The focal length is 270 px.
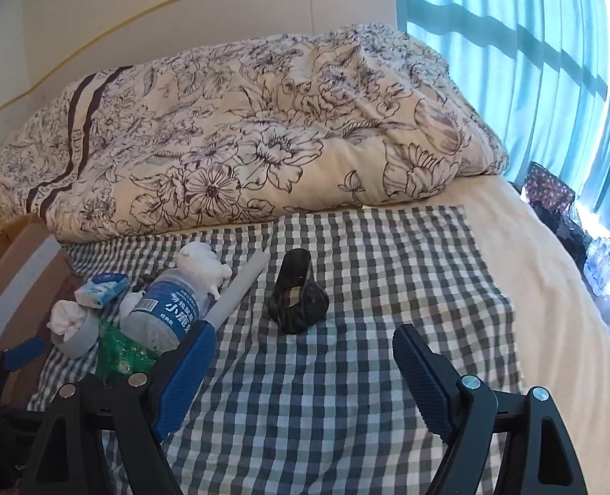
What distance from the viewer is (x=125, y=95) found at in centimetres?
55.9

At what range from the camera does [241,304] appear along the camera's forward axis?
0.288m

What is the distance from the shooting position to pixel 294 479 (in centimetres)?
15.0

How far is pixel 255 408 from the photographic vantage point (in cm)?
20.1

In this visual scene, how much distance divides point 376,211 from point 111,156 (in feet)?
2.072

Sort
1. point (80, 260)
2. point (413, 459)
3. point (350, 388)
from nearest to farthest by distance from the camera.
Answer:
point (413, 459)
point (350, 388)
point (80, 260)

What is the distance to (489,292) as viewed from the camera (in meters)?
0.229

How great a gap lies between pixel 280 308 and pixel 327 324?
4.9 cm

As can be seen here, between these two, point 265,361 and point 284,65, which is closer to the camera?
point 265,361

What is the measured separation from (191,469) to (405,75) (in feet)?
2.089

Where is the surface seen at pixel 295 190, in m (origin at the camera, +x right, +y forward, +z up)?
(-0.013, 0.356, 0.075)

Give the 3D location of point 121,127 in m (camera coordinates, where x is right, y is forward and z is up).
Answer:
(-0.501, 0.566, 0.331)

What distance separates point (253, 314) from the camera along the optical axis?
0.269 metres

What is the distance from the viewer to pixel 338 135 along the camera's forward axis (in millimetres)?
355

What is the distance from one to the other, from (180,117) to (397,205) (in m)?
0.487

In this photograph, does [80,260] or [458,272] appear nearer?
[458,272]

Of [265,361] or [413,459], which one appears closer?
[413,459]

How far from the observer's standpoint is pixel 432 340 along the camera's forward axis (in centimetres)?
21.9

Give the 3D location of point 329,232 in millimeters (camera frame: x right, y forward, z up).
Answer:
(30, 339, 18)

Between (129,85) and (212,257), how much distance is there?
0.675m

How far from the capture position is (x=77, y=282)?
1.058 feet

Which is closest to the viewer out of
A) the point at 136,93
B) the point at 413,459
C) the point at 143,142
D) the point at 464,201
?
the point at 413,459

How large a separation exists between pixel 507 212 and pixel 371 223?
0.765 feet
